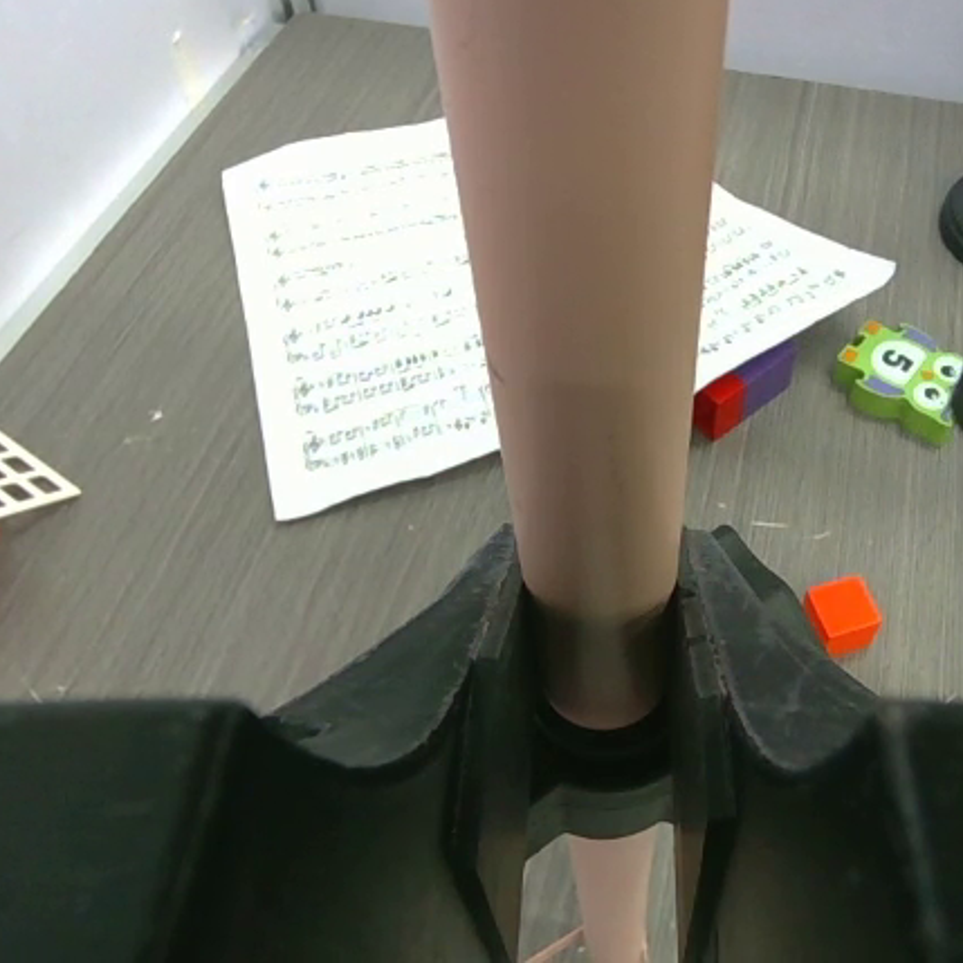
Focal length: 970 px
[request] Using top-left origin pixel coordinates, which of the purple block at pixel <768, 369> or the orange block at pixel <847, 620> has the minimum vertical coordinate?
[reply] the purple block
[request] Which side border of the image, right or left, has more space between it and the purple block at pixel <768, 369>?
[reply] left
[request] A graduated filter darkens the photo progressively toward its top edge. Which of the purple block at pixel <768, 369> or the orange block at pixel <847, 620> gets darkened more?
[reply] the purple block
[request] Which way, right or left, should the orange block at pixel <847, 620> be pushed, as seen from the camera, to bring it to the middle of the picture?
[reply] left
